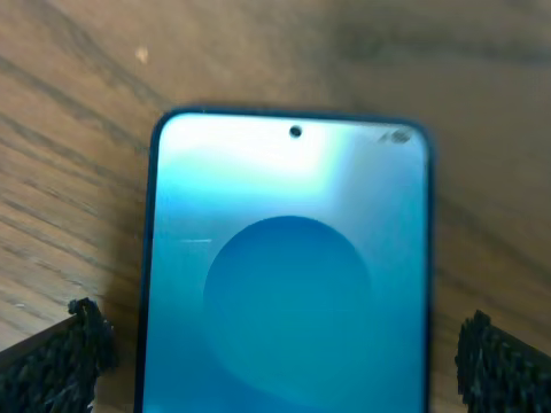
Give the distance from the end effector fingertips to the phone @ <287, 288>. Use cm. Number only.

1.3

